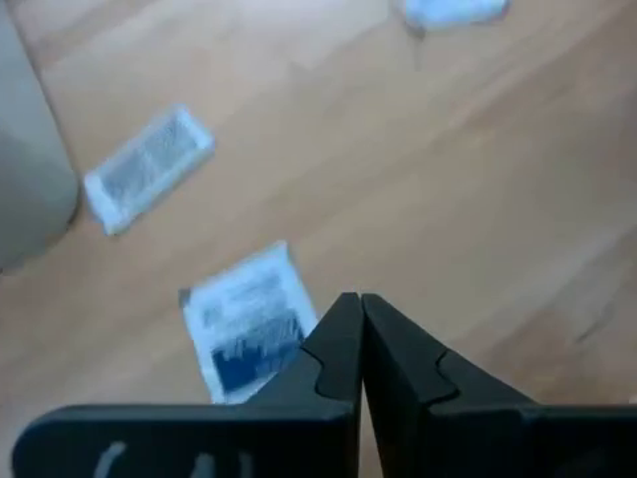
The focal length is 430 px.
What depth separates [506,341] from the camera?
0.149 m

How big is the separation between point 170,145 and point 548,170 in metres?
0.161

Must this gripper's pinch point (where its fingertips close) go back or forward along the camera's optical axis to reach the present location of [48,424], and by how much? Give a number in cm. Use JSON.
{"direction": "back", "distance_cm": 7.5}

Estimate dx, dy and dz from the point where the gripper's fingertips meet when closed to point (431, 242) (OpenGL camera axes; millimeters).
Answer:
(32, 19, -55)

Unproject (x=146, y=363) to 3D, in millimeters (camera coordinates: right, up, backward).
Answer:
(-69, -50, -172)

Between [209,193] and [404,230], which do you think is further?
[209,193]

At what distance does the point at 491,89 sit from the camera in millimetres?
177

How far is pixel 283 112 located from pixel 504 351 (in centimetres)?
13.3

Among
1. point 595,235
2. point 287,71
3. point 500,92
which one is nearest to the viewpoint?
point 595,235

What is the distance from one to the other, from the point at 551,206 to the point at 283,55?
0.135 meters

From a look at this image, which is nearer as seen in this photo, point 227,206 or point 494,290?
point 494,290

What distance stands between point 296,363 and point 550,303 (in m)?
0.118

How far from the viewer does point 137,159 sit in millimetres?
199

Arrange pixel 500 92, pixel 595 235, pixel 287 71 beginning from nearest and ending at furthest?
1. pixel 595 235
2. pixel 500 92
3. pixel 287 71

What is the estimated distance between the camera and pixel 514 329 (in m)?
0.150

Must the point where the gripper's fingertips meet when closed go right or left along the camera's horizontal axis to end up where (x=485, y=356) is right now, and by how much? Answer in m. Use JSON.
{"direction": "right", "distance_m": 0.047}

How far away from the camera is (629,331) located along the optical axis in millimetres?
143

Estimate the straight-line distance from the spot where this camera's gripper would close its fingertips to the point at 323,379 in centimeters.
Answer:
4.7

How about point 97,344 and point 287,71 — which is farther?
point 287,71

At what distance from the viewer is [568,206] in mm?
158

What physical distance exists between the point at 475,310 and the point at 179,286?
117 millimetres

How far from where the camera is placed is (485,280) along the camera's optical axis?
0.514ft

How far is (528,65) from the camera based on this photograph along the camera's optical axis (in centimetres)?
17.7

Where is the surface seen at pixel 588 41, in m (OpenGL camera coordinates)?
(0.112, 0.082, -0.175)

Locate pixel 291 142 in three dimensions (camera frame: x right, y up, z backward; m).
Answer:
(-0.012, 0.042, -0.188)

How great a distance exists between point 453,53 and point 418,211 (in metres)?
0.074

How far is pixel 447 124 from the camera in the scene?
0.579 ft
